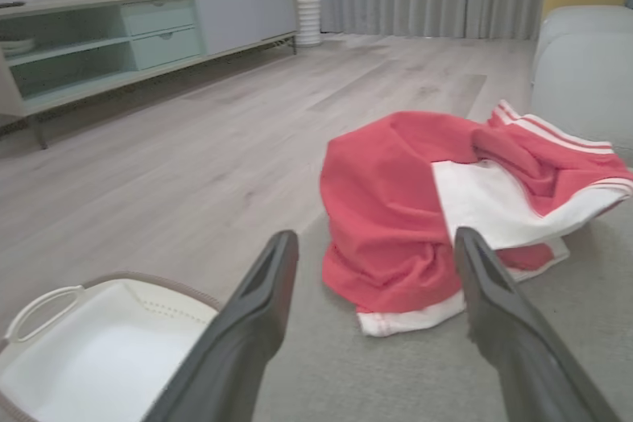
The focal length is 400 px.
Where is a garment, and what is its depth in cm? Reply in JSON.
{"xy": [428, 172], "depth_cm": 27.2}
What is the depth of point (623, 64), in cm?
91.7
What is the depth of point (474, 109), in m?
1.799
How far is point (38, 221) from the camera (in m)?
1.078
